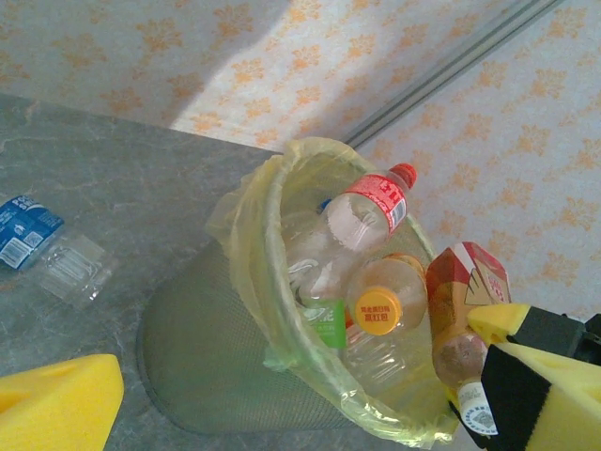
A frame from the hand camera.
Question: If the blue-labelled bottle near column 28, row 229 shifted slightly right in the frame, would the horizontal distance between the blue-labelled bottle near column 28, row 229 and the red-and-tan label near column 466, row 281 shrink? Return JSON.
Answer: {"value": "yes"}

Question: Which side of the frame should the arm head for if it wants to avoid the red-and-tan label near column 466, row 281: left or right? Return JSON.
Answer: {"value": "left"}

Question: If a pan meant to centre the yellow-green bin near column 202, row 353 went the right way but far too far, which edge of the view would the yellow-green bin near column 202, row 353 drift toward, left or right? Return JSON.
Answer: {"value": "right"}

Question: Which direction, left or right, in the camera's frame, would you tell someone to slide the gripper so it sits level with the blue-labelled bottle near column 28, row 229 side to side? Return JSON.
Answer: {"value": "left"}

